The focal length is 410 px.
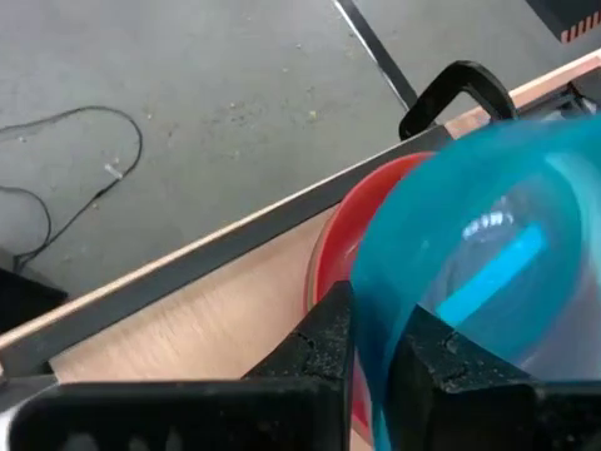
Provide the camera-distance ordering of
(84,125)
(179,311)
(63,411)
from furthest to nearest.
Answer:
1. (84,125)
2. (179,311)
3. (63,411)

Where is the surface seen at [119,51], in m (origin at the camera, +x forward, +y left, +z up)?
(1.315, 0.569, 0.548)

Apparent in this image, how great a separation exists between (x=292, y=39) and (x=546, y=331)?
1487 mm

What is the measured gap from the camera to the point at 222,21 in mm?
1420

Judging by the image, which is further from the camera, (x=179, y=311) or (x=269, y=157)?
(x=269, y=157)

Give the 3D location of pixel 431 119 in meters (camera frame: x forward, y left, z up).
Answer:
(0.480, -0.158, 0.127)

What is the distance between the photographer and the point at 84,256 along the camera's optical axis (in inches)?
43.73

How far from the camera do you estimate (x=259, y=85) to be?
1369 millimetres

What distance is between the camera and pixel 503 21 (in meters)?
1.707

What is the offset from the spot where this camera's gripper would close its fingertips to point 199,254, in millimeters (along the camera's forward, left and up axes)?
(62, 58, 8)

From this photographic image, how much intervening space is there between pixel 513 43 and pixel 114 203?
1.685 m

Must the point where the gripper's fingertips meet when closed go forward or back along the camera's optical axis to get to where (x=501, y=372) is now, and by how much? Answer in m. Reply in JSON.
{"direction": "back", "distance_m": 0.051}

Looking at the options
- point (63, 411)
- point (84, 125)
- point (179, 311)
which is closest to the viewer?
point (63, 411)

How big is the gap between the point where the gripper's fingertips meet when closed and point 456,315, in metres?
0.041

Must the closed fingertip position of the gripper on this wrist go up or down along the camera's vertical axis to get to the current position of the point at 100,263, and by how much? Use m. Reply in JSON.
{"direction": "down", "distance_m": 0.082}

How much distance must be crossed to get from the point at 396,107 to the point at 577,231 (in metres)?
1.412

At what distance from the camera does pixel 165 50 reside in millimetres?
1345

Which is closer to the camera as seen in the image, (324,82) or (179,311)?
(179,311)

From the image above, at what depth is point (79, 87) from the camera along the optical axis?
125.3 centimetres

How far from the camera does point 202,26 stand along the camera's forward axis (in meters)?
1.400

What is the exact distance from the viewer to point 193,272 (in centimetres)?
16.9

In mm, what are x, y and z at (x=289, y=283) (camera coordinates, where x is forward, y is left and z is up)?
(190, 5, -27)

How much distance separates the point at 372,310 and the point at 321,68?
4.799 feet

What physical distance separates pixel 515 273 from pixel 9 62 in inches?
59.93

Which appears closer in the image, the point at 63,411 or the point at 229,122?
the point at 63,411

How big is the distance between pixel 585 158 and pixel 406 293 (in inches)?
3.34

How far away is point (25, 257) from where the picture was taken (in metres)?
1.078
